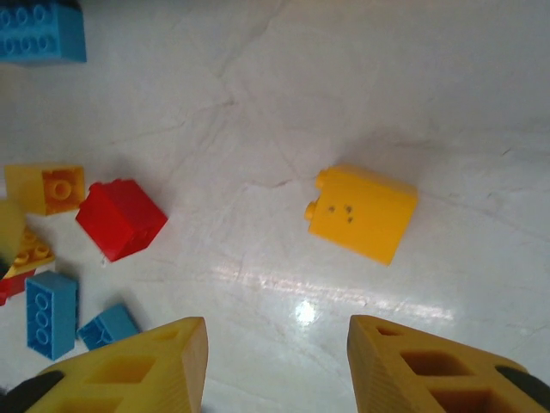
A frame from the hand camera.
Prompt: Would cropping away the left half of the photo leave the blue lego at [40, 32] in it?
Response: no

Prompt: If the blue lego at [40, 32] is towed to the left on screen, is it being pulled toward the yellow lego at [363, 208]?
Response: no

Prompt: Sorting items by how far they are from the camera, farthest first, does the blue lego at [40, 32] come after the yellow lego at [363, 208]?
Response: no

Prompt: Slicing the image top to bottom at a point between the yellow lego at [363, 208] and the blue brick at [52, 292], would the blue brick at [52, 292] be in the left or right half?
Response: left

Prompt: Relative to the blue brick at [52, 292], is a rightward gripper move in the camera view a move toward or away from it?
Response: away from

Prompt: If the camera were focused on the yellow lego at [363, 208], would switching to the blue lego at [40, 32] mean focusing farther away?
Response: yes

